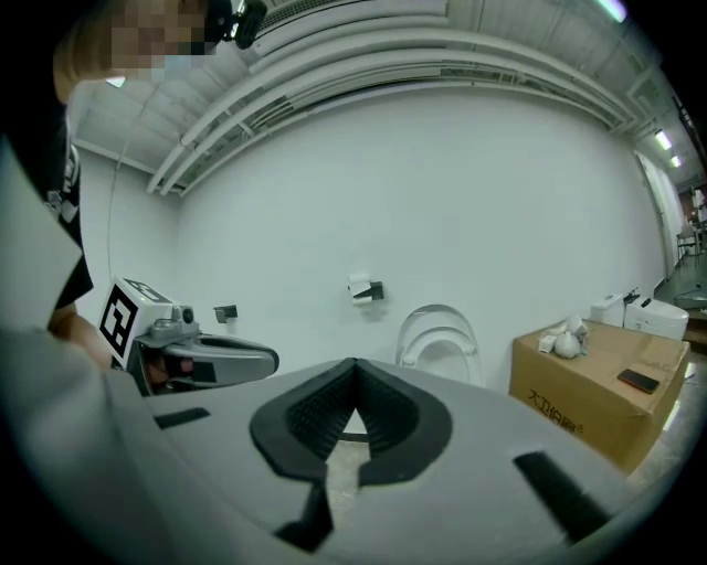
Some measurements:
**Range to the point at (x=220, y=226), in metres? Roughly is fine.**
Approximately 1.22 metres.

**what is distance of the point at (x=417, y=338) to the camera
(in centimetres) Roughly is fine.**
The camera is 60 centimetres from the point at (x=417, y=338).

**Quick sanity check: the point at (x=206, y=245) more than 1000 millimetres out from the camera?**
Yep.

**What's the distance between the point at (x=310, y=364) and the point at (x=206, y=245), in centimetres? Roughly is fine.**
It comes to 146 centimetres.

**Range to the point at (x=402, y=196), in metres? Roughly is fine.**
It's 0.88 metres away.

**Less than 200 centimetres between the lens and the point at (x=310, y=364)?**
Yep.

